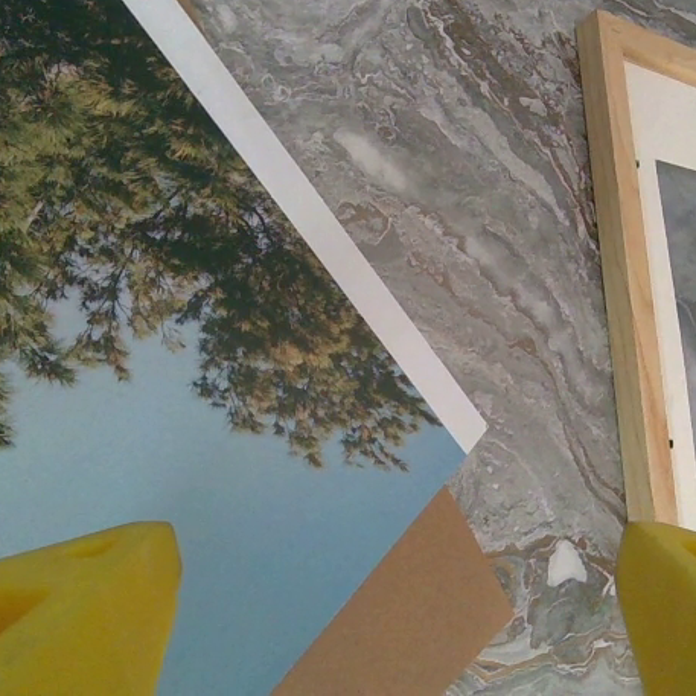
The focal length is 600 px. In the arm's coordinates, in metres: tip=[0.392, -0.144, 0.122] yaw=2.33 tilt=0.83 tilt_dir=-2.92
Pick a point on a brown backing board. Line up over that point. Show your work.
Brown backing board: pixel (405, 584)
Going straight down, the gripper lands at: (232, 517)
Gap right in the picture ≈ 0.062 m
Gap up in the picture ≈ -0.025 m
Picture right, in the arm's axes = (cos(yaw), sin(yaw)) = (cos(2.33), sin(2.33)) = (-0.688, 0.725)
Picture up, in the arm's axes = (-sin(yaw), cos(yaw)) = (-0.725, -0.688)
Move = gap right · picture right + gap up · picture up = 0.062 · (-0.688, 0.725) + (-0.025) · (-0.725, -0.688) = (-0.025, 0.062) m
Target = tip + move = (0.392, -0.144) + (-0.025, 0.062) = (0.367, -0.082) m
Length of the move = √((-0.025)² + 0.062²) = 0.067 m
Lined up before moving (within 0.02 m)? 0.067 ≥ 0.02, so no
